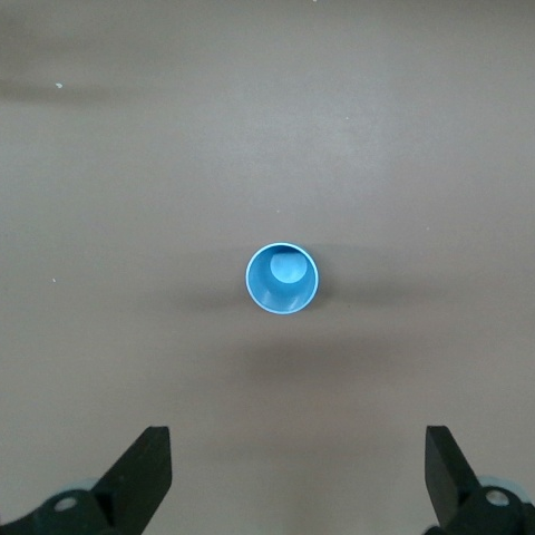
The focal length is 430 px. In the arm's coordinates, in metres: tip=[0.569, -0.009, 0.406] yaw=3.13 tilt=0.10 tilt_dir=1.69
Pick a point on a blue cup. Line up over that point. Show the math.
Blue cup: at (281, 280)
Spot straight below the gripper: (314, 265)
Gap right in the picture ≈ -0.045 m
Gap up in the picture ≈ -0.025 m
Picture right, in the arm's axes = (cos(yaw), sin(yaw)) = (cos(3.13), sin(3.13)) = (-1.000, 0.012)
Picture up, in the arm's axes = (-sin(yaw), cos(yaw)) = (-0.012, -1.000)
Move = gap right × picture right + gap up × picture up = -0.045 × (-1.000, 0.012) + (-0.025) × (-0.012, -1.000) = (0.045, 0.024) m
Target = tip + move = (0.569, -0.009) + (0.045, 0.024) = (0.614, 0.015) m
Length of the move = √(0.045² + 0.024²) = 0.051 m
Lined up to begin with (within 0.02 m)? 0.051 ≥ 0.02, so no
